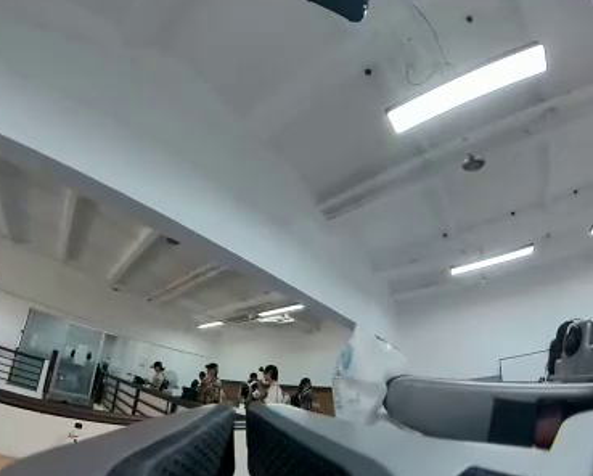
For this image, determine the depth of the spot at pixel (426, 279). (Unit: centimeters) 449.1
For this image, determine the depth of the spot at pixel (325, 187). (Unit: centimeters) 313.9
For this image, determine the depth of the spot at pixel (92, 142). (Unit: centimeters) 109.9
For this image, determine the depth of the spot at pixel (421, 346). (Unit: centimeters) 418.8
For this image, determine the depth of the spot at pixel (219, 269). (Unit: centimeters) 451.2
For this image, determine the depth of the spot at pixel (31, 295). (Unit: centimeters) 343.3
